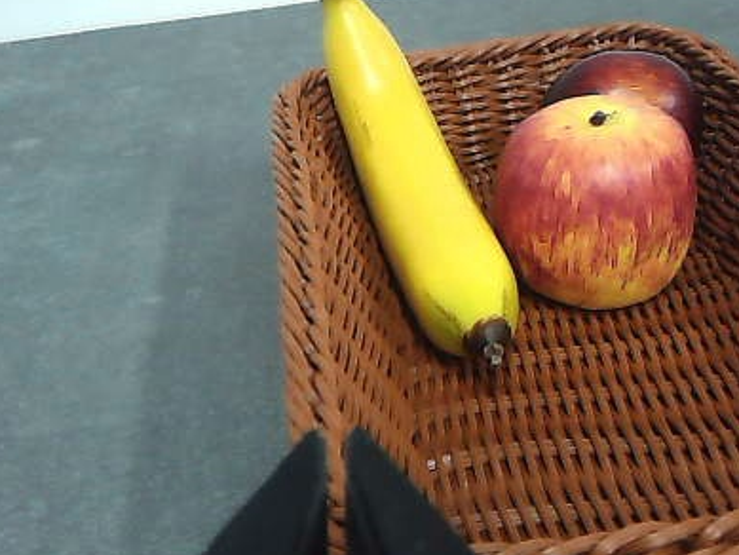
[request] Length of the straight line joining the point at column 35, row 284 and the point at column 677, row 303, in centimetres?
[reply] ~27.2 centimetres
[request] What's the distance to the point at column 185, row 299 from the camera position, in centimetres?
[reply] ~36.6 centimetres
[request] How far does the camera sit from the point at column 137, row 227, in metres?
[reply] ~0.422 metres
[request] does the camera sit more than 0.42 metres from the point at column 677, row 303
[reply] no
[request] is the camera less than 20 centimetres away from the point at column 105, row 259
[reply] no
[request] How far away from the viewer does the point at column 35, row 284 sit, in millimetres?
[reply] ~386 millimetres
